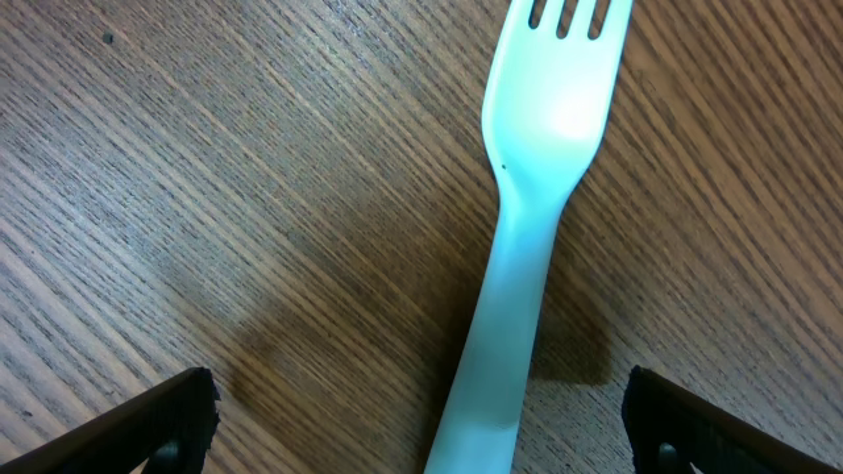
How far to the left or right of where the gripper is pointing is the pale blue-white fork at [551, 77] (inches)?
1.1 inches to the right

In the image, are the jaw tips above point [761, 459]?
yes

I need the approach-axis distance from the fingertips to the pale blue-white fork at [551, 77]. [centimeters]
2.3 centimeters

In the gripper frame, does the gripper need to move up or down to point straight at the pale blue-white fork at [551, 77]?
up

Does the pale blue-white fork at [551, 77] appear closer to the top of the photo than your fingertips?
yes

